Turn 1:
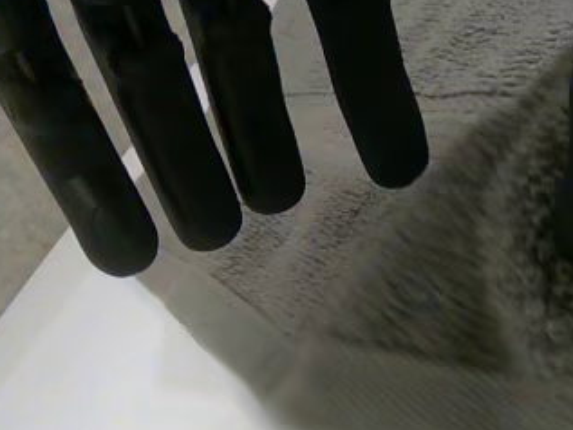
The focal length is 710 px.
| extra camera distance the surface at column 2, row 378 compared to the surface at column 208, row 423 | 23 cm |
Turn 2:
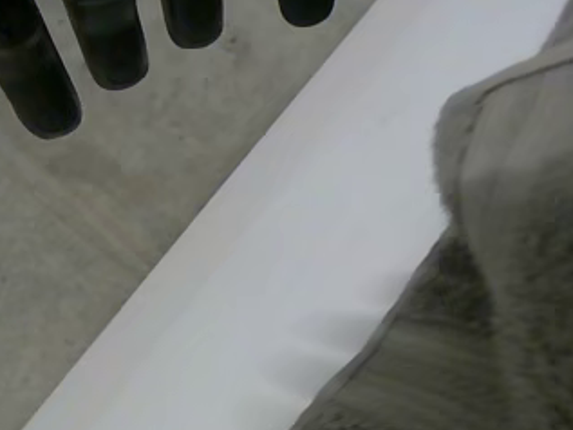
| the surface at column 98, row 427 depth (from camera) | 43 cm |
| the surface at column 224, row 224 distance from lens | 54 cm |
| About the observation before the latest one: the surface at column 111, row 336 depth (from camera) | 33 cm |
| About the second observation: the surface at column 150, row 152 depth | 63 cm |
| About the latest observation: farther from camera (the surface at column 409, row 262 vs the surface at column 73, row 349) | the surface at column 73, row 349 |
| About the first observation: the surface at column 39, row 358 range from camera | 40 cm |
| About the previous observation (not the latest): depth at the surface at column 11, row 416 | 37 cm |
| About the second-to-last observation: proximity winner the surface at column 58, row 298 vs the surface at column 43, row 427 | the surface at column 43, row 427 |
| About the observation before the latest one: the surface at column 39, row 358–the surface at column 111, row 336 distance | 10 cm |
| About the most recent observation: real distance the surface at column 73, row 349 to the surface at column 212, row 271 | 19 cm |
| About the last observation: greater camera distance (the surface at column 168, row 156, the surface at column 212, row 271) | the surface at column 168, row 156 |
